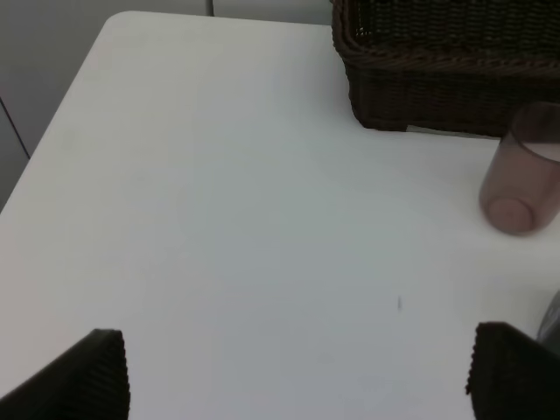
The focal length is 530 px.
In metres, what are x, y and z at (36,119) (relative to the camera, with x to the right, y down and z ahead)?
(-0.378, -0.144, 0.818)

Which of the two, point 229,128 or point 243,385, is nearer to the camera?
point 243,385

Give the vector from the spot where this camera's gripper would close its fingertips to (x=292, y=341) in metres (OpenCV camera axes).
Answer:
(0.003, 0.065, 0.269)

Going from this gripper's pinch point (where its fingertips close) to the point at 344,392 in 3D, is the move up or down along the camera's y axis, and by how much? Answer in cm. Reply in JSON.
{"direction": "down", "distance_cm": 9.4}

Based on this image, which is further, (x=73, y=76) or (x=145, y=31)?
(x=73, y=76)

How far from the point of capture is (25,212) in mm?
460

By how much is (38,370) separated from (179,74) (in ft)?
1.114

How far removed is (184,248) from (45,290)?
0.360ft

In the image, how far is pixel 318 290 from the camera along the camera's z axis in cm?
42.1

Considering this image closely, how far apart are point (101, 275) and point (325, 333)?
0.182 metres

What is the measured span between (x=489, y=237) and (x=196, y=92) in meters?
0.327

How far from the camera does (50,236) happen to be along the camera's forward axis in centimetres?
44.5

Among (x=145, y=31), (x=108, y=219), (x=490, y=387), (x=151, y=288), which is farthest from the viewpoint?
(x=145, y=31)

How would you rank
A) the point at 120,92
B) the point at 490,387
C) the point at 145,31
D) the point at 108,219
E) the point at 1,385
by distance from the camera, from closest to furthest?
the point at 490,387
the point at 1,385
the point at 108,219
the point at 120,92
the point at 145,31

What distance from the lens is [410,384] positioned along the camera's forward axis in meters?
0.375

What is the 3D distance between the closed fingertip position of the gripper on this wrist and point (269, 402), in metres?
0.261

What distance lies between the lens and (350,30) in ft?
1.614

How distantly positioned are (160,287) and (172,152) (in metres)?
0.149

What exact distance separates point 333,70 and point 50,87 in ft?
1.400

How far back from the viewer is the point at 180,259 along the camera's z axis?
0.436 meters

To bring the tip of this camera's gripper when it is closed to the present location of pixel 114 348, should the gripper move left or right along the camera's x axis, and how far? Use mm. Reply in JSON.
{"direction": "left", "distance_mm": 39}

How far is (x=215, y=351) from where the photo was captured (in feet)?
1.270

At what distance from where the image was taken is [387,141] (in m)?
0.529

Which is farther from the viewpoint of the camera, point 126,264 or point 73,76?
point 73,76

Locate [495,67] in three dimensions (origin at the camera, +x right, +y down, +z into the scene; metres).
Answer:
(0.174, -0.120, 0.442)

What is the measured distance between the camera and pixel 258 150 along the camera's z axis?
51.7 centimetres

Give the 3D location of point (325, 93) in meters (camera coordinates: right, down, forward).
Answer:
(0.044, -0.130, 0.573)
